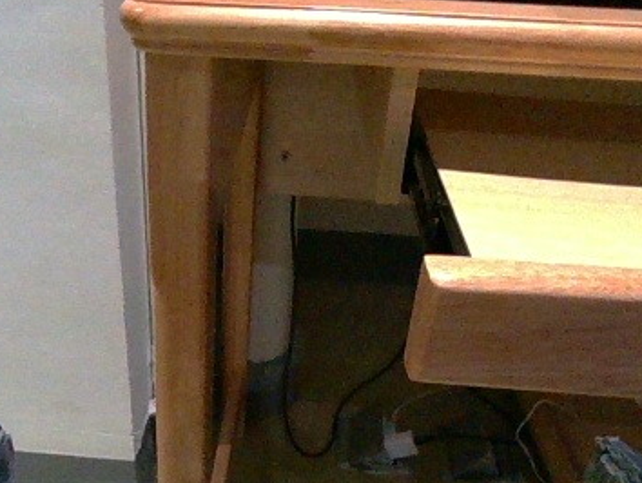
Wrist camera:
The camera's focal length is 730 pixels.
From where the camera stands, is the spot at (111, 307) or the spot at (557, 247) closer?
spot at (557, 247)
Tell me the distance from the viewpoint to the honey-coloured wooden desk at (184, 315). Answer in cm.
46.6
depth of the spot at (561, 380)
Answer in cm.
27.6
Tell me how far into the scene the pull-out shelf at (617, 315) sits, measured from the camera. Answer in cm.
26.4
